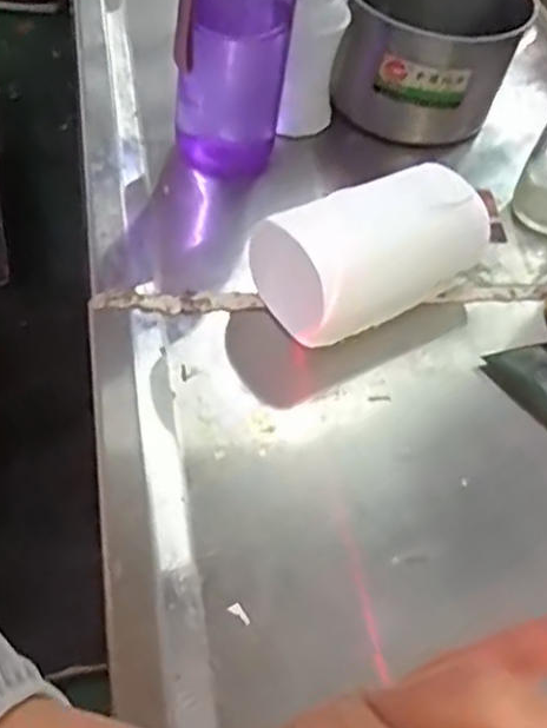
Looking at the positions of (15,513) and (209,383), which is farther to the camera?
(15,513)

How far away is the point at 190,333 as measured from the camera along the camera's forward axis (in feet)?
1.56

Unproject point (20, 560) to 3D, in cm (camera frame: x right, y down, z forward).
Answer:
(-32.9, 25.6, 103.0)

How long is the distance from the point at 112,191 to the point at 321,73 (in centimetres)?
18.1

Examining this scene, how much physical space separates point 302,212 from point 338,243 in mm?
32

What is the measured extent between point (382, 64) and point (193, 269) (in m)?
0.20

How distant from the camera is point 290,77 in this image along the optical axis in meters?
0.60

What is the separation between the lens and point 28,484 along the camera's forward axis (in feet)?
3.47

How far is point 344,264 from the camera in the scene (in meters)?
0.45

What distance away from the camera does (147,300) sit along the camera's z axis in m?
0.48

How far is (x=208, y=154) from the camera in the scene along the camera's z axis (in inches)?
23.04

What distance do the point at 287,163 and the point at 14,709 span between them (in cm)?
44.4

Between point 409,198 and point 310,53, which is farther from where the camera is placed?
point 310,53

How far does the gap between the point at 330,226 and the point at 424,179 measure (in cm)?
7.5

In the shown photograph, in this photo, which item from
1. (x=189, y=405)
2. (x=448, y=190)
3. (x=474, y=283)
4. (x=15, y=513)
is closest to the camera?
(x=189, y=405)

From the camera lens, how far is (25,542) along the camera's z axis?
3.391 ft

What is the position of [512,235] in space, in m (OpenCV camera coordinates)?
(0.169, -0.092, 0.596)

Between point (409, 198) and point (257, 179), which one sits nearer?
point (409, 198)

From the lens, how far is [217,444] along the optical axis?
447 mm

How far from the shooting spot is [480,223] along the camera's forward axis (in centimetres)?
50.2

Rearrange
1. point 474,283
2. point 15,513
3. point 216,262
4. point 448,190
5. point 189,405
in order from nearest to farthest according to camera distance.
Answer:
1. point 189,405
2. point 448,190
3. point 474,283
4. point 216,262
5. point 15,513

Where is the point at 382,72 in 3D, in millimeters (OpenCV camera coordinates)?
(75, -204, 580)

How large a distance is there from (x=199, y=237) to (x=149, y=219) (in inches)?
1.69
